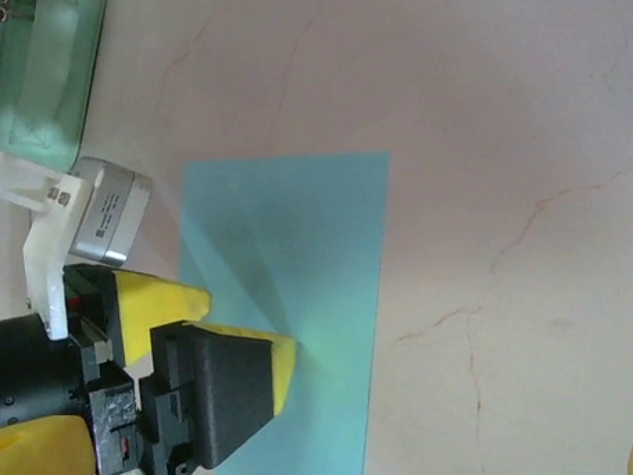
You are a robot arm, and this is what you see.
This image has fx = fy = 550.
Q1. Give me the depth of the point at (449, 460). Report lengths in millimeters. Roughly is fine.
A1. About 204 millimetres

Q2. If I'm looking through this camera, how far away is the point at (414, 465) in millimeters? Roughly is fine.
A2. About 218 millimetres

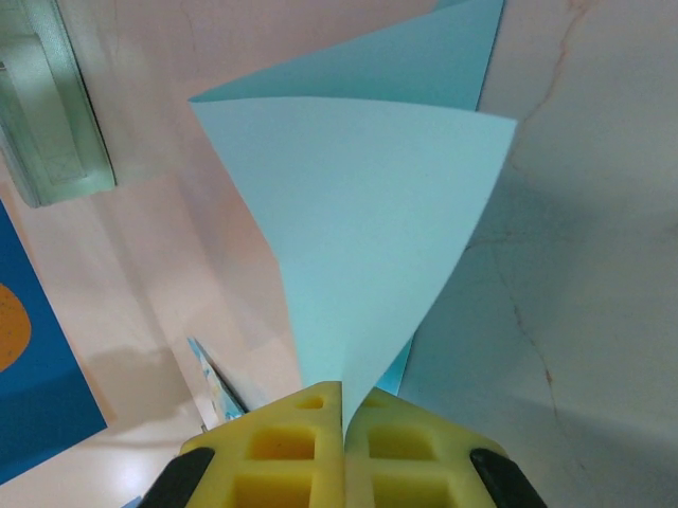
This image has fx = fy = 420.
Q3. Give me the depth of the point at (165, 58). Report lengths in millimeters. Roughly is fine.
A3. About 215 millimetres

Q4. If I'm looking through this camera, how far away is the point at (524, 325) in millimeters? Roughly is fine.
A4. About 95 millimetres

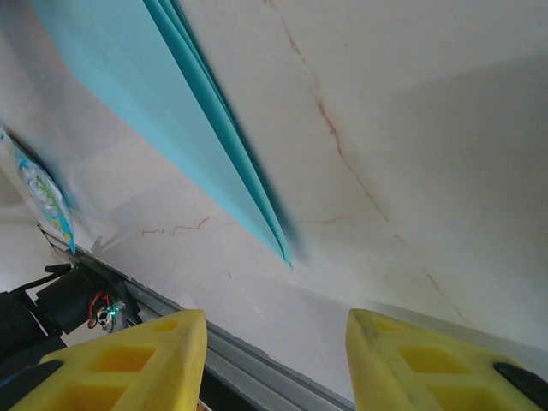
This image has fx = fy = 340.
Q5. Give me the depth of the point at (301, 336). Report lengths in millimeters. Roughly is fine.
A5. About 140 millimetres

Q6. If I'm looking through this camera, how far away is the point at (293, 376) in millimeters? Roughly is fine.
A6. About 168 millimetres

